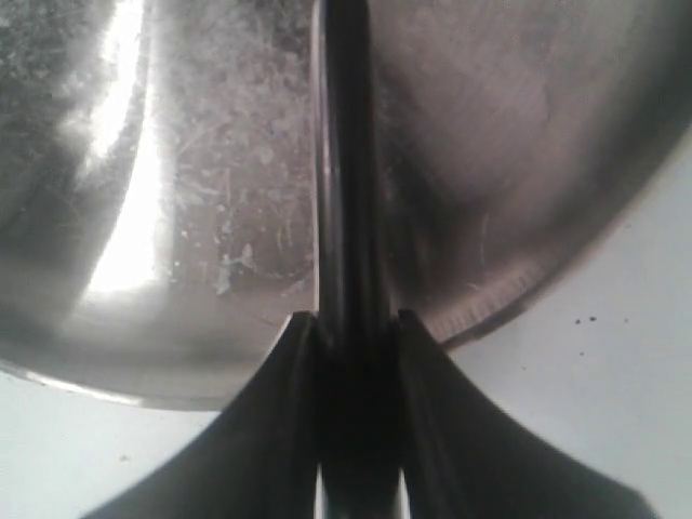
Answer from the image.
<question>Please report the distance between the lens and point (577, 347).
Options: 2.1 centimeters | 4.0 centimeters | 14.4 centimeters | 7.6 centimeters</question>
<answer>14.4 centimeters</answer>
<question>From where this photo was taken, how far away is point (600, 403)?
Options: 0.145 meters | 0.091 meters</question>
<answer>0.145 meters</answer>
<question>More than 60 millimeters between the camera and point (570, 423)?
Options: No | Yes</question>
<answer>Yes</answer>
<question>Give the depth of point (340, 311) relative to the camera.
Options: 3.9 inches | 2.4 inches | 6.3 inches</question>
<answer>3.9 inches</answer>
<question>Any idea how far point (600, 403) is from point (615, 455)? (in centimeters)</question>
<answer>1.5 centimeters</answer>
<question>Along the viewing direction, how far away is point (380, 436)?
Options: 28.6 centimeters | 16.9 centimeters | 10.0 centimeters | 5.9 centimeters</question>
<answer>10.0 centimeters</answer>
